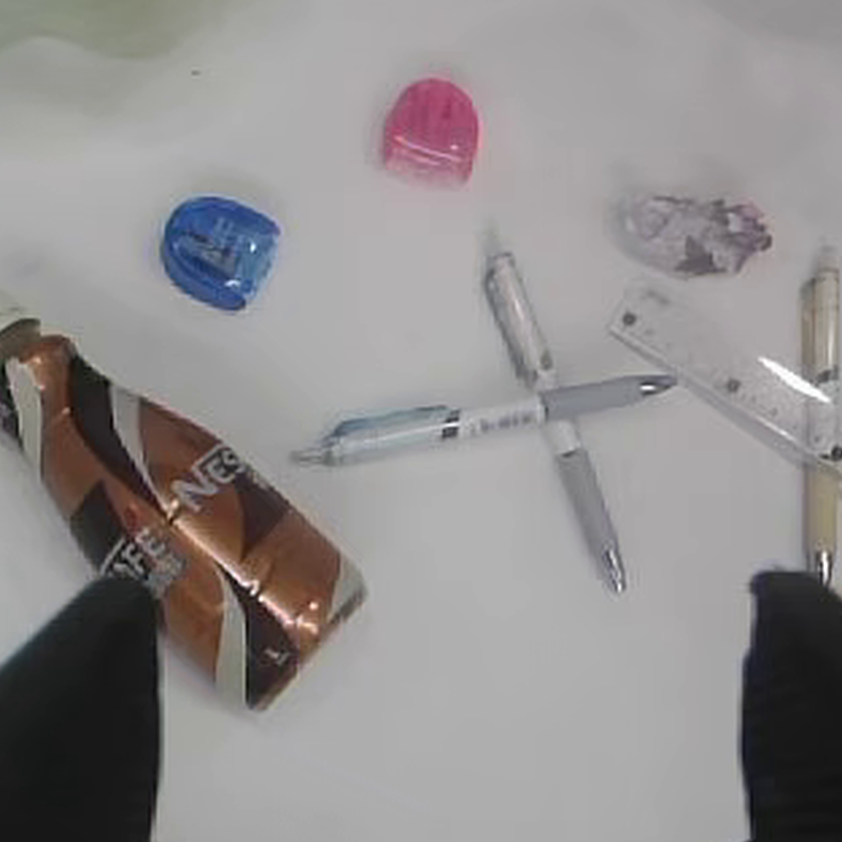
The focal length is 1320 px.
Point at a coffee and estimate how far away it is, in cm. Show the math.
Position in the image: (160, 514)
Endpoints: (76, 543), (193, 424)
Size in the image = √((193 - 76)² + (543 - 424)²) = 167 px
Actual size ≈ 5.2 cm
Depth = focal length · actual size / size in the image = 1320 · 5.2 / 167 = 41.1 cm
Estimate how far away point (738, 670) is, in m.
0.511
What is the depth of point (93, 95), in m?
0.510
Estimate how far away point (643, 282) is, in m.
0.551
